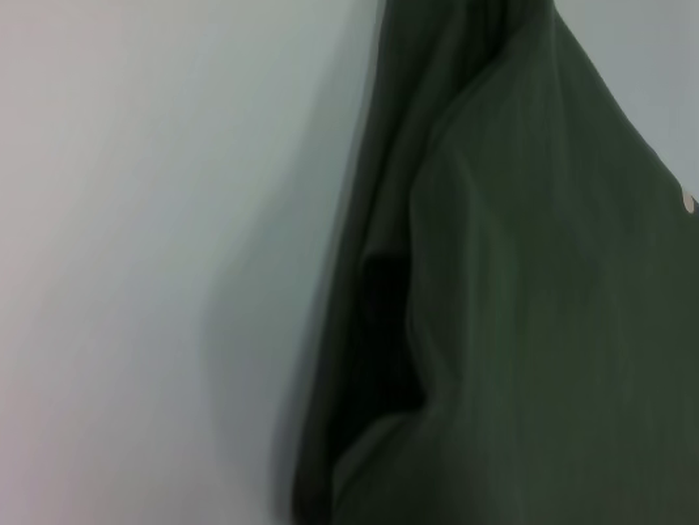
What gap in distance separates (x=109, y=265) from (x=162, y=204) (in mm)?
22

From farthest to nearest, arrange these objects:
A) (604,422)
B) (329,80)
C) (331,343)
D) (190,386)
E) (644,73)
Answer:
1. (644,73)
2. (604,422)
3. (329,80)
4. (331,343)
5. (190,386)

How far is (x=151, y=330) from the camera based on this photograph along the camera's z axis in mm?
170

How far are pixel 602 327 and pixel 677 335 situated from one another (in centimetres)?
7.5

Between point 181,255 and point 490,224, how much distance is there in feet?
0.327

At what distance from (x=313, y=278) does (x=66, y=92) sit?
7.6 cm

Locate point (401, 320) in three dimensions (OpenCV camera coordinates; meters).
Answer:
(0.013, 0.015, 0.207)

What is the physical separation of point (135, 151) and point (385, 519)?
102 mm

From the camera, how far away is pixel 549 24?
268 mm

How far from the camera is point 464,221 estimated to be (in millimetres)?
220

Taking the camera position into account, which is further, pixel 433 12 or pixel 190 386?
pixel 433 12

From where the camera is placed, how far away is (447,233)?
0.709 ft

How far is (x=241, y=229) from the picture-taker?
0.199 meters

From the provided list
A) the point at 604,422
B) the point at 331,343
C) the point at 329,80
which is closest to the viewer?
the point at 331,343

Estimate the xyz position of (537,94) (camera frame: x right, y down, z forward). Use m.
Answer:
(0.063, -0.056, 0.265)

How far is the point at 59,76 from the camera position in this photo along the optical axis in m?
0.175

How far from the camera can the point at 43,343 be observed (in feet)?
0.500

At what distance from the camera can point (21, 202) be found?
0.159m

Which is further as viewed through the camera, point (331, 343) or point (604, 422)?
point (604, 422)

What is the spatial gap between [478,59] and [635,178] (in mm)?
102

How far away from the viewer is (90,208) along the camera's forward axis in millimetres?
170

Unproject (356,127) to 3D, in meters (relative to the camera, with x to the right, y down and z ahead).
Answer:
(0.002, -0.042, 0.248)

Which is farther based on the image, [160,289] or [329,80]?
[329,80]
